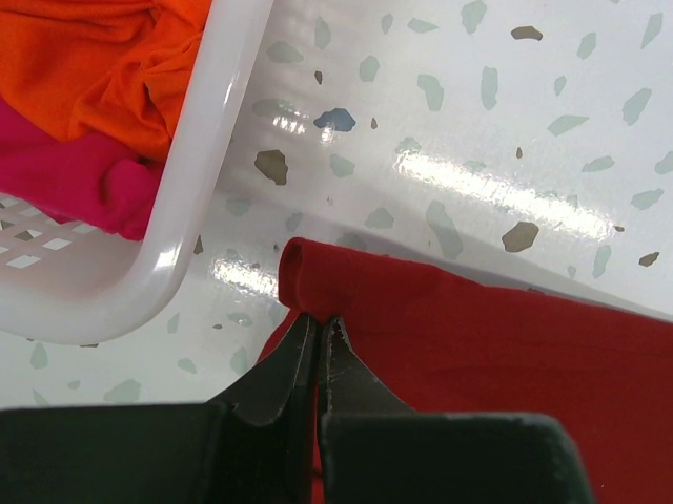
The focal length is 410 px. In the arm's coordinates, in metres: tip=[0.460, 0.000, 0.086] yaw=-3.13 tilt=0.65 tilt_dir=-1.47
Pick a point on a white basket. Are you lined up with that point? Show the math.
White basket: at (78, 284)
Spot straight below the gripper: (325, 307)
Error right in the picture ≈ -0.070 m
Error up in the picture ≈ 0.021 m
Picture right, in the arm's axes = (cos(yaw), sin(yaw)) = (cos(-3.13), sin(-3.13)) = (-1.000, -0.012)
Picture up, in the arm's axes = (-sin(yaw), cos(yaw)) = (0.012, -1.000)
Move = error right × picture right + error up × picture up = -0.070 × (-1.000, -0.012) + 0.021 × (0.012, -1.000) = (0.070, -0.020) m
Goal = tip + move = (0.460, 0.000) + (0.070, -0.020) = (0.530, -0.020) m
Length of the move = √(0.070² + (-0.020)²) = 0.073 m
Lined up (within 0.02 m)? 0.073 ≥ 0.02, so no
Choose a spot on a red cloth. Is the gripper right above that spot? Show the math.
Red cloth: at (454, 343)
Spot straight below the gripper: (325, 307)
Error right in the picture ≈ 0.062 m
Error up in the picture ≈ -0.032 m
Picture right, in the arm's axes = (cos(yaw), sin(yaw)) = (cos(-3.13), sin(-3.13)) = (-1.000, -0.012)
Picture up, in the arm's axes = (-sin(yaw), cos(yaw)) = (0.012, -1.000)
Move = error right × picture right + error up × picture up = 0.062 × (-1.000, -0.012) + (-0.032) × (0.012, -1.000) = (-0.062, 0.031) m
Goal = tip + move = (0.460, 0.000) + (-0.062, 0.031) = (0.398, 0.031) m
Length of the move = √((-0.062)² + 0.031²) = 0.069 m
Lined up (within 0.02 m)? 0.069 ≥ 0.02, so no
